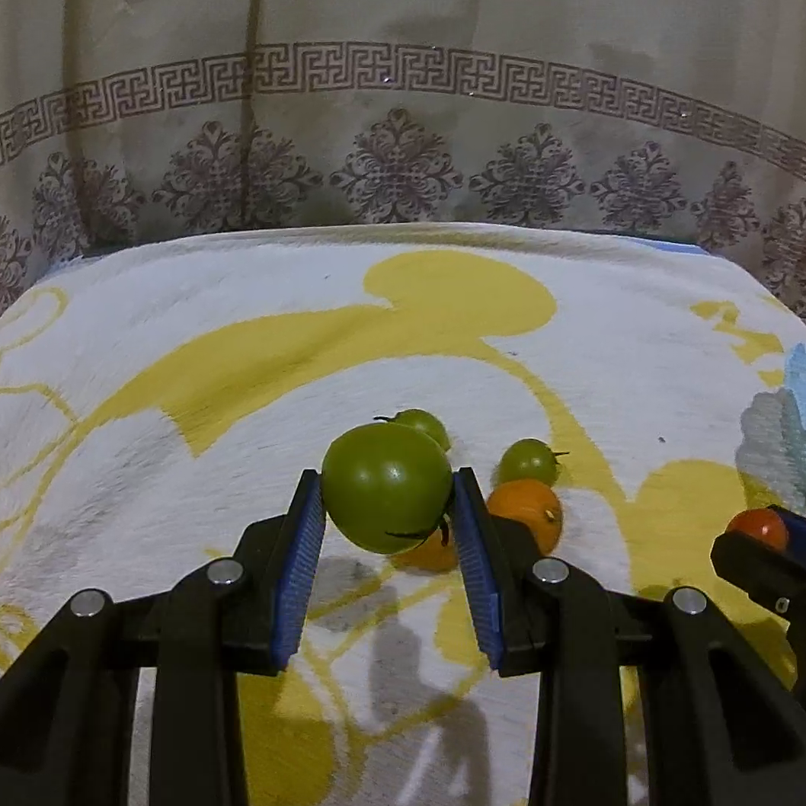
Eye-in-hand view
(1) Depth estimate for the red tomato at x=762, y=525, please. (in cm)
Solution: roughly 12.3 cm
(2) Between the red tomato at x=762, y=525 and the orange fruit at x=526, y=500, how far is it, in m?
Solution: roughly 0.102 m
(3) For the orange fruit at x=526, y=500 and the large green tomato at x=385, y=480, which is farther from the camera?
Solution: the orange fruit
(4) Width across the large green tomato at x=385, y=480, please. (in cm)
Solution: roughly 3.2 cm
